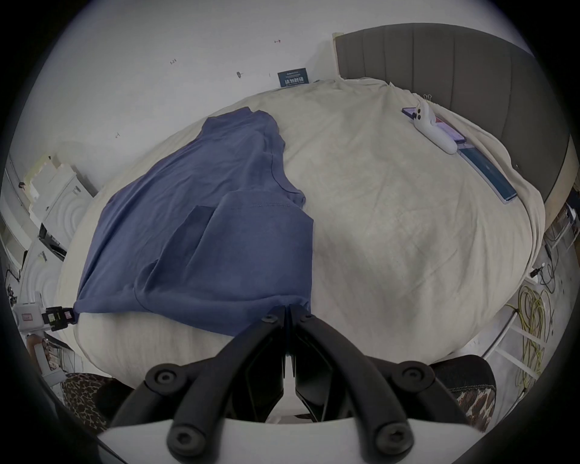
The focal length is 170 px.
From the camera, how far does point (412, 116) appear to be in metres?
0.247

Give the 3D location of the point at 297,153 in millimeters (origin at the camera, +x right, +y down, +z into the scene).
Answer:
(11, -125, 252)

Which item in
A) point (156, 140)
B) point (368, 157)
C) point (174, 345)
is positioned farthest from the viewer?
point (156, 140)

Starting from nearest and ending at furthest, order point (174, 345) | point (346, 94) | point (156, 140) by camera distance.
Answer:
1. point (174, 345)
2. point (346, 94)
3. point (156, 140)

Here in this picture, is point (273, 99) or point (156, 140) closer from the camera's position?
point (273, 99)

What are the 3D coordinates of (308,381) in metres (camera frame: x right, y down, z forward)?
(0.010, 0.082, 0.071)

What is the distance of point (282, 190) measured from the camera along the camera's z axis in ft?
0.674

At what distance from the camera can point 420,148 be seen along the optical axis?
20.9cm

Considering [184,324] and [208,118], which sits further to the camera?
[208,118]

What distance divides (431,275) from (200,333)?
22.5 cm

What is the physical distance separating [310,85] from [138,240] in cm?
97.2

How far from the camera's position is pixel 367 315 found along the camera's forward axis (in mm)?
115

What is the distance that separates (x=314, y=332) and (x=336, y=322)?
0.058 m

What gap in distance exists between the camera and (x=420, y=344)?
9.1 centimetres

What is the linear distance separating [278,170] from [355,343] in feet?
0.735

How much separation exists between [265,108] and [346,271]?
1.856 feet

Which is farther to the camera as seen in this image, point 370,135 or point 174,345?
point 370,135

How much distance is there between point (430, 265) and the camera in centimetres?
11.9

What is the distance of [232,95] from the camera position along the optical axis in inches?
31.29

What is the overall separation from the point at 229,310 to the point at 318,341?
0.092m

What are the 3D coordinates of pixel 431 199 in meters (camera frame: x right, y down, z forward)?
(0.167, -0.039, 0.155)

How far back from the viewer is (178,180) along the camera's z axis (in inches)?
12.01

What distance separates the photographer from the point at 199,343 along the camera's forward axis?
0.430 feet
